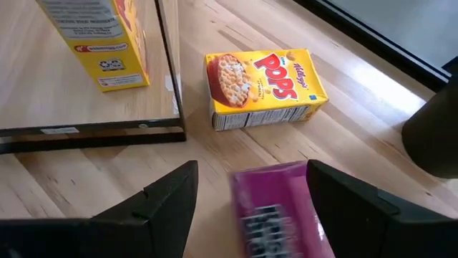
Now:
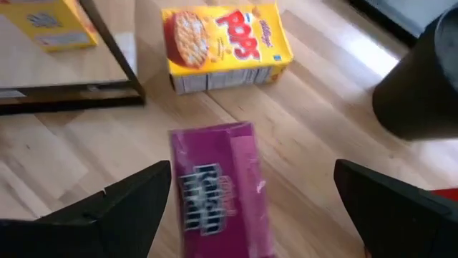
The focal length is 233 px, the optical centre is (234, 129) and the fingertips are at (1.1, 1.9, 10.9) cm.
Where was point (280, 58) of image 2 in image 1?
[316, 97]
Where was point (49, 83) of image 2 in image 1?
[104, 121]
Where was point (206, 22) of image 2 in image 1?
[246, 65]
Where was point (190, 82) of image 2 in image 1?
[232, 120]
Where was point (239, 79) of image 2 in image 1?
[276, 117]
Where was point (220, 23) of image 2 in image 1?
[258, 65]
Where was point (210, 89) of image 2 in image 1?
[247, 126]
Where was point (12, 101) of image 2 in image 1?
[62, 136]
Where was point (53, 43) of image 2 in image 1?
[111, 84]
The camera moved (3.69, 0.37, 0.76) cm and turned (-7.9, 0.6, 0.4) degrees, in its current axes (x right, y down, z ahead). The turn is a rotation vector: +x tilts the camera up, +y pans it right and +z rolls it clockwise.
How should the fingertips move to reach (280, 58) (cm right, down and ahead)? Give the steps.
Same point in image 1: (316, 97)
Lens distortion: small
With the camera's turn undone = (316, 97) rotated by (7.9, -0.6, -0.4) degrees = (315, 63)
Parallax in x = 315 - 280 = 35 px
Pixels from centre = 315 - 234 = 81 px
Depth = (focal length * move right - pixels from centre * move ahead) / parallax = (233 * 3.69 - 81 * 0.76) / 35 = (859.77 - 61.56) / 35 = 798.21 / 35 = 22.8 cm
Right of the camera = (x - centre x) * depth / focal length = (280 - 234) * 22.8 / 233 = 4.5 cm
Down from the camera = (y - centre y) * depth / focal length = (58 - 129) * 22.8 / 233 = -6.9 cm
Offset = (right, down, depth) - fingertips = (4.5, -6.9, 22.8) - (1.1, 1.9, 10.9) = (3.4, -8.8, 11.9) cm
Would closing now pinch that exact spot? no
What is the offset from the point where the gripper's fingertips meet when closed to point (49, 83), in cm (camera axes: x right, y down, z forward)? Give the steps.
Same point in image 1: (104, 121)
Lens distortion: small
With the camera's turn undone = (104, 121) rotated by (7.9, -0.6, -0.4) degrees = (99, 89)
Parallax in x = 99 - 49 = 50 px
Pixels from centre = 99 - 234 = -135 px
Depth = (focal length * move right - pixels from centre * move ahead) / parallax = (233 * 3.69 - (-135) * 0.76) / 50 = (859.77 - (-102.6)) / 50 = 962.37 / 50 = 19.2 cm
Right of the camera ≈ -15.4 cm
Down from the camera ≈ -3.9 cm
Offset = (right, down, depth) - fingertips = (-15.4, -3.9, 19.2) - (1.1, 1.9, 10.9) = (-16.5, -5.8, 8.3) cm
Would closing now pinch that exact spot? no
